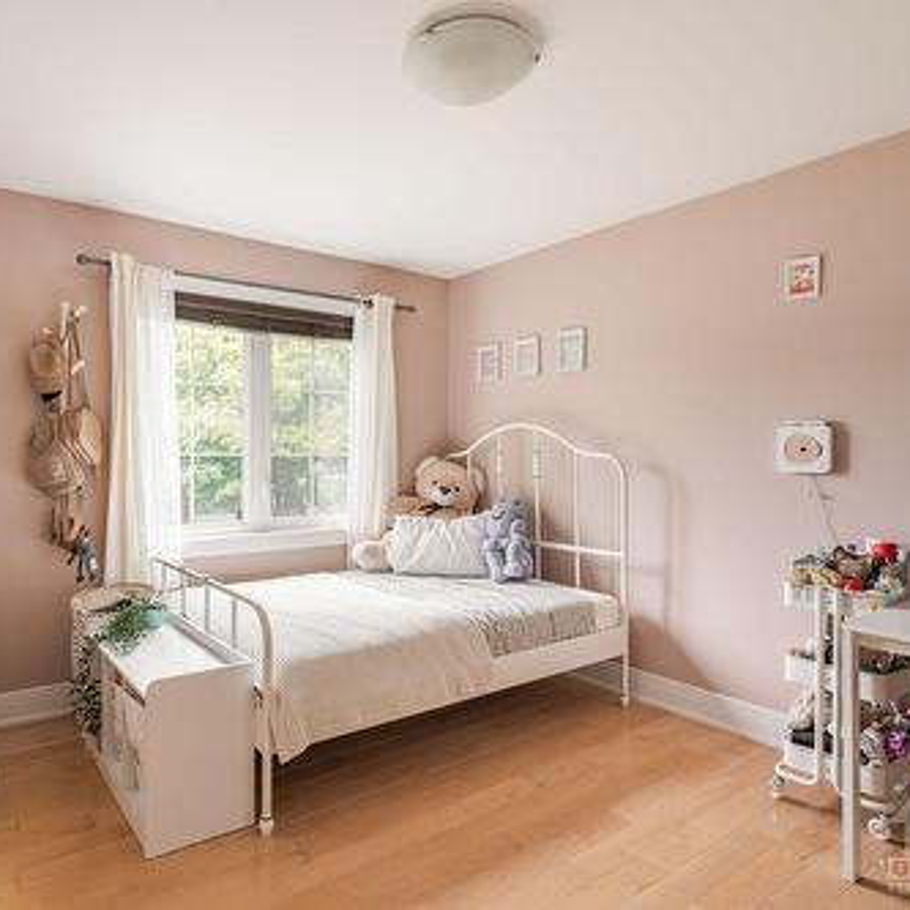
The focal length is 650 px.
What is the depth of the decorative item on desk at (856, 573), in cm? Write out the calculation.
Edges: (789, 573), (907, 573)
Physical size ~ 37.7 cm
Size in pixels = 907 - 789 = 118 px
Depth = focal length * physical size / size in pixels = 650 * 37.7 / 118 = 207.7 cm
